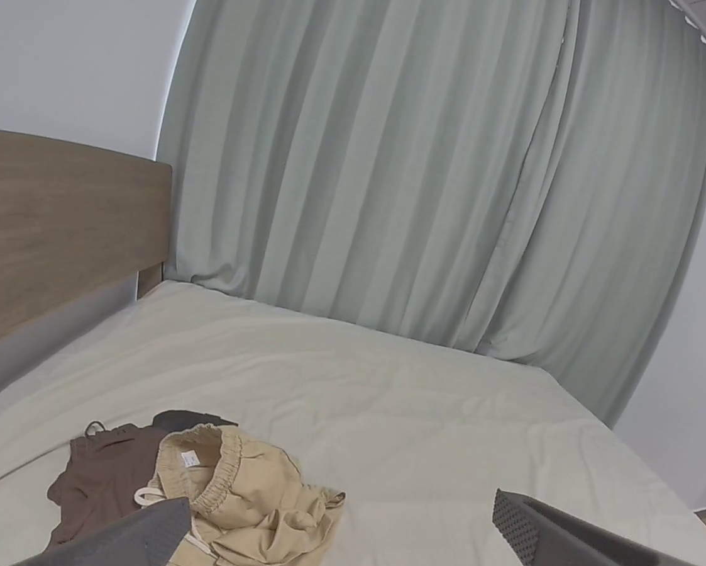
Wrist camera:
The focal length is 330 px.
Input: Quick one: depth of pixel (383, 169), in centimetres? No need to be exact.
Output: Approx. 134 cm
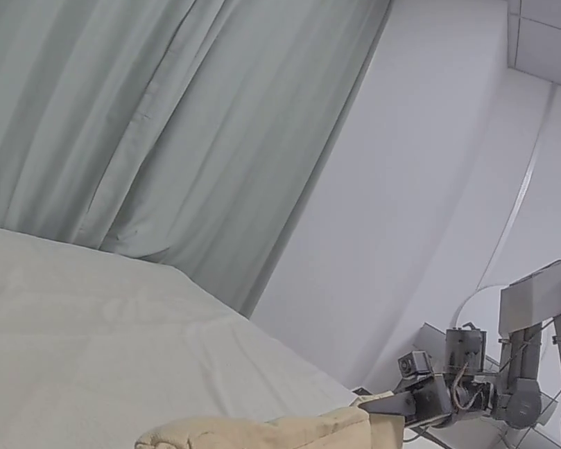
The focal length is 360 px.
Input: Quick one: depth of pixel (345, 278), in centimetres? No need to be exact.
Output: Approx. 228 cm
